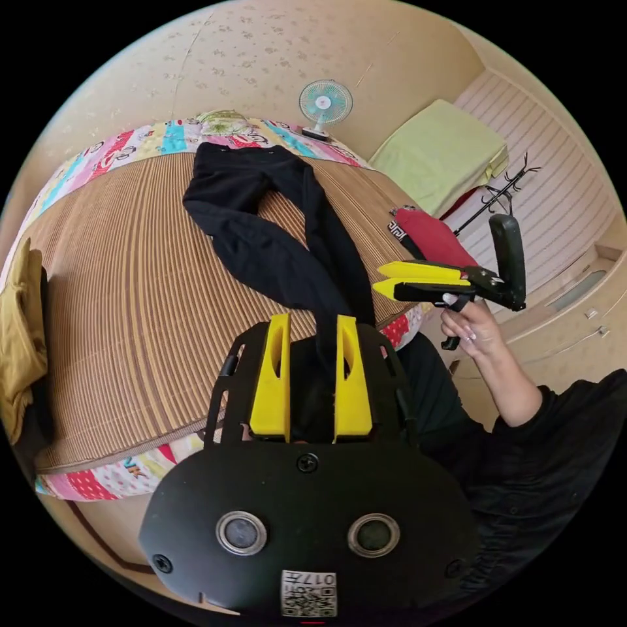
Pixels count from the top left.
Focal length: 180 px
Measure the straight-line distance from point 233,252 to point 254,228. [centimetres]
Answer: 5.9 centimetres.
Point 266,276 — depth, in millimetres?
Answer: 291 millimetres.
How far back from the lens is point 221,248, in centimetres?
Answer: 28.2 centimetres.
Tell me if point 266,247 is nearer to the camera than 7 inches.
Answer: Nope.
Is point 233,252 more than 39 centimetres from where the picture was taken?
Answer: Nope.
